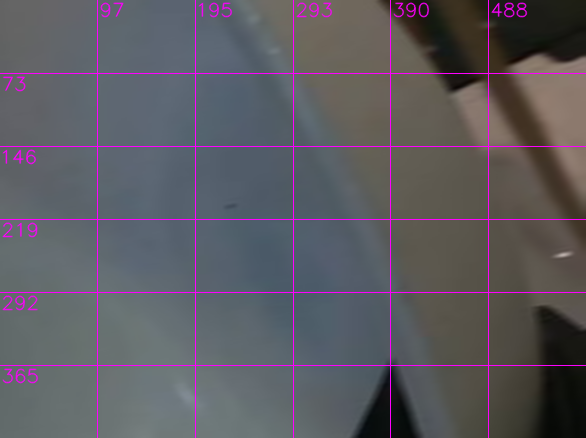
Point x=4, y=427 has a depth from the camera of 7 in.
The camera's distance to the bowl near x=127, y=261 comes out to 7 in.
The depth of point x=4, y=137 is 6 in.
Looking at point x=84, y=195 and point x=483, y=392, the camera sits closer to point x=483, y=392.
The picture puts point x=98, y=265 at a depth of 7 in.
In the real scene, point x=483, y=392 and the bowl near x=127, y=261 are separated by 4 in, point to point.
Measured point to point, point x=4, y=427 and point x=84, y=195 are 2 in apart.
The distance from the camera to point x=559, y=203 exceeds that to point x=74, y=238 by 37 in.
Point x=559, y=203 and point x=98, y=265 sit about 40 in from each other.
